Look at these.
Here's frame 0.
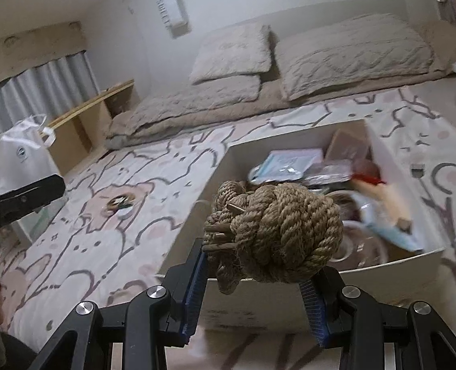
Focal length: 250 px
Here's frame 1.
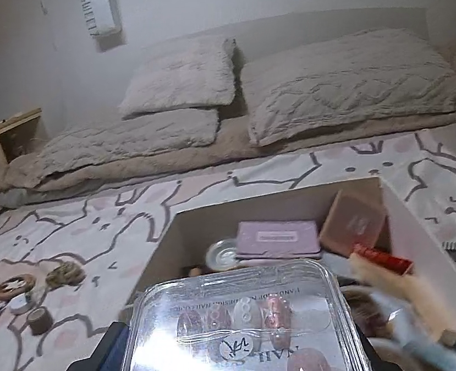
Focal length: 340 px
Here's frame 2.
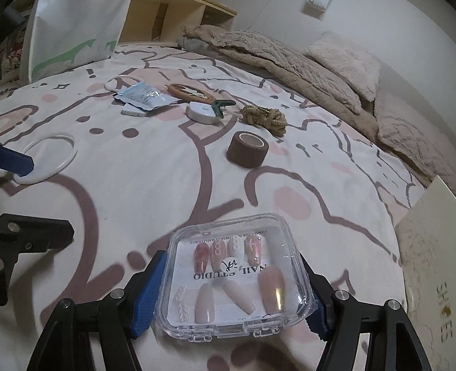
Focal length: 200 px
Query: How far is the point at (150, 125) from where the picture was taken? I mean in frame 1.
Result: I'd estimate 104.9 centimeters.
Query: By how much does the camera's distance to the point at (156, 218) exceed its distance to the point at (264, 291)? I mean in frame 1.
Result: Estimated 57.1 centimeters.
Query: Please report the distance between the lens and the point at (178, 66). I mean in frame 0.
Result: 136.3 centimeters, roughly.
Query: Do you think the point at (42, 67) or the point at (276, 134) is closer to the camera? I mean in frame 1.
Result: Closer: the point at (276, 134)
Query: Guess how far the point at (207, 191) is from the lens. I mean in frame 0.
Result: 36.0 centimeters or so.
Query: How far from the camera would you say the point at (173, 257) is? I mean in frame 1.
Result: The depth is 37.9 centimeters.
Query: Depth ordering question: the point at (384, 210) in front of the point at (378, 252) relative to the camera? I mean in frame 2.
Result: no
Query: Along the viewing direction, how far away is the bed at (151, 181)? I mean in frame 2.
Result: Roughly 15.6 centimeters.
